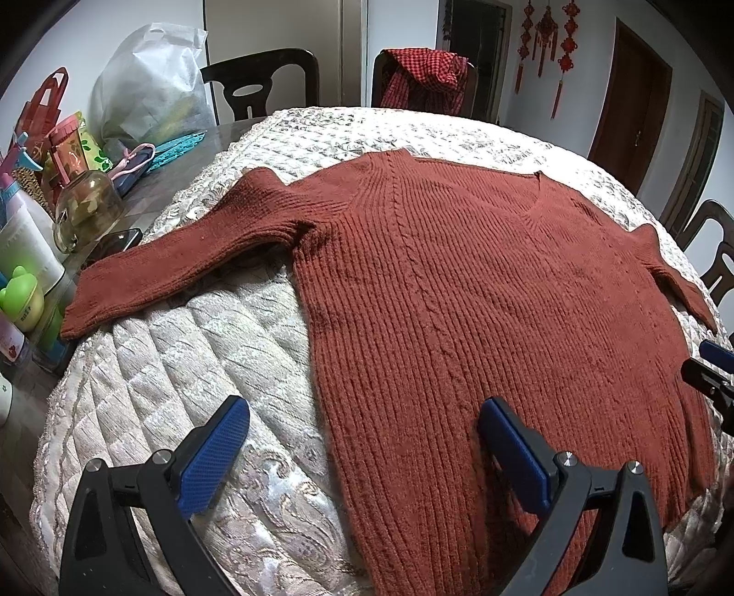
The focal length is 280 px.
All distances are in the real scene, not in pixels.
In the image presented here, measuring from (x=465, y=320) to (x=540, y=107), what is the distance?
3115 millimetres

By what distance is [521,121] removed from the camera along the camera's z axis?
2.18 m

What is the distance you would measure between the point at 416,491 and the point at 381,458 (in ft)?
0.06

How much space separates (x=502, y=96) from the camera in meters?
2.29

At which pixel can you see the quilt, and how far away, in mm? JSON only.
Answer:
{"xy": [192, 366], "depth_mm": 127}

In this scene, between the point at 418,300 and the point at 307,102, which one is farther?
the point at 307,102

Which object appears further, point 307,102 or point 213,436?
point 307,102

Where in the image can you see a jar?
(87, 206)

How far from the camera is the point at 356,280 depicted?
0.507 ft

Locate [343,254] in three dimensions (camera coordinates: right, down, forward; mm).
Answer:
(-11, -36, 166)

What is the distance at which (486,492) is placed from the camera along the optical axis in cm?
8.7

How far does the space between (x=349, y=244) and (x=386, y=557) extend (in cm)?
16.4

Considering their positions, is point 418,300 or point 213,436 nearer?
point 213,436

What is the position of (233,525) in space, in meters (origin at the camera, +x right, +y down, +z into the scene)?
(-0.053, 0.086, 0.082)

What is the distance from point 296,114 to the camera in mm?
456

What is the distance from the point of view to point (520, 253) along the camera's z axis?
179 mm

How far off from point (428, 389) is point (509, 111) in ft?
12.27

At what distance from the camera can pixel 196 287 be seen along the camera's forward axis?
161mm

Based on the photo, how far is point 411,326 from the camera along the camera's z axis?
0.14m

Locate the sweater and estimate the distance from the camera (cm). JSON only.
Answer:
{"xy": [482, 293], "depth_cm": 15.3}
